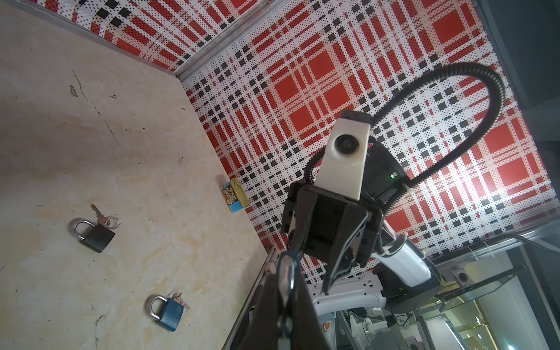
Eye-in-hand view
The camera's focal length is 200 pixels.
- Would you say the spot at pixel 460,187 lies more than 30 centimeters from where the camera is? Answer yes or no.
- Yes.
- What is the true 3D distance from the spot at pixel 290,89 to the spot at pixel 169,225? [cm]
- Just about 55.9 centimeters.
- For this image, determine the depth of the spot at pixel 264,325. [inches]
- 2.5 inches, roughly.
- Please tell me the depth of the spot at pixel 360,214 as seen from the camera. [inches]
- Around 7.1 inches.
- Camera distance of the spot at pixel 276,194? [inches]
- 31.0 inches from the camera.
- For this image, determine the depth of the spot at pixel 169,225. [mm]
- Roughly 424 millimeters.
